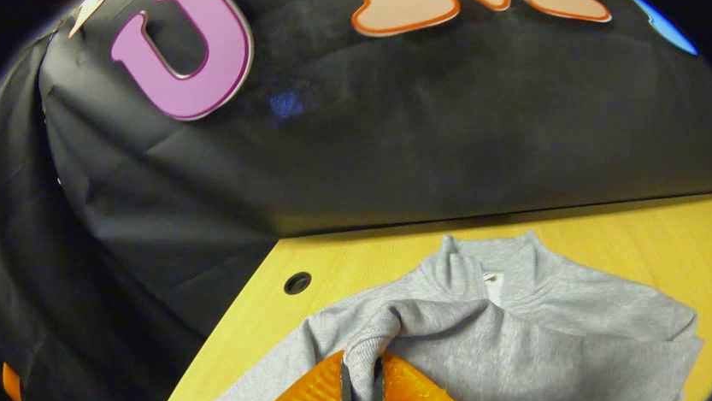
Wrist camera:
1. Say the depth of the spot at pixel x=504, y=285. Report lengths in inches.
11 inches, roughly.
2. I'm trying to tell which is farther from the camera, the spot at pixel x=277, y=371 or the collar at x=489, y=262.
Looks like the collar at x=489, y=262.
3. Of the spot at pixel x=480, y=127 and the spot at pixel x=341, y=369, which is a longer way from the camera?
The spot at pixel x=480, y=127, by depth.
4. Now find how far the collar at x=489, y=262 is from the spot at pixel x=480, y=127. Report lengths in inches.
Straight line: 8 inches.
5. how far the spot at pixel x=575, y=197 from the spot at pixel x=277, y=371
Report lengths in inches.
My estimate is 20 inches.
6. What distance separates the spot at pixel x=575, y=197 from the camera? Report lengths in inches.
Its depth is about 12 inches.
